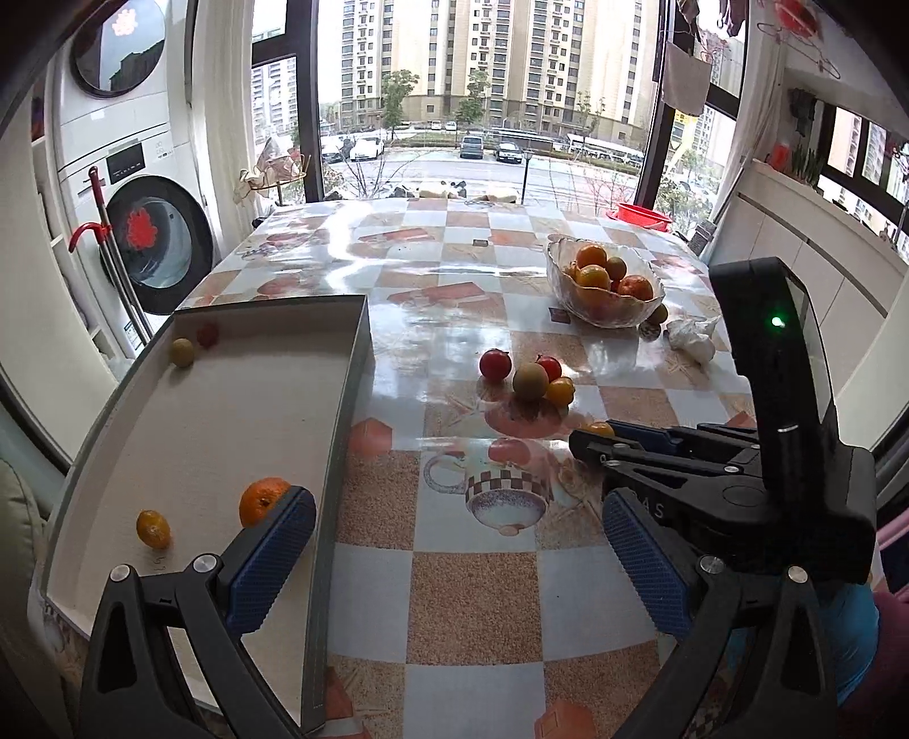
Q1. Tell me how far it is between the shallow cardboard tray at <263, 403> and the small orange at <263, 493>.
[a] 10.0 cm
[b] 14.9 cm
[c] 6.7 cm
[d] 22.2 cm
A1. [a]

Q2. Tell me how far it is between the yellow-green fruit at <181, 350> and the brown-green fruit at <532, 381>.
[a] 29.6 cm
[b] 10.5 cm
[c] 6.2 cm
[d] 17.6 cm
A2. [a]

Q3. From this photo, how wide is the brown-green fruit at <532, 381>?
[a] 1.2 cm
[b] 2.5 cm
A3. [b]

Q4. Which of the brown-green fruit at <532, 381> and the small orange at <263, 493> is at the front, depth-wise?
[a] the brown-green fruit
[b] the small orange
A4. [b]

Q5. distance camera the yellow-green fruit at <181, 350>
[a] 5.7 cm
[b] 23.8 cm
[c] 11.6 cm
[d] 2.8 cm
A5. [b]

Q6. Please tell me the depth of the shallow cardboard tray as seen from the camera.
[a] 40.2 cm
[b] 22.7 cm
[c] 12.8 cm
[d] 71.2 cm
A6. [b]

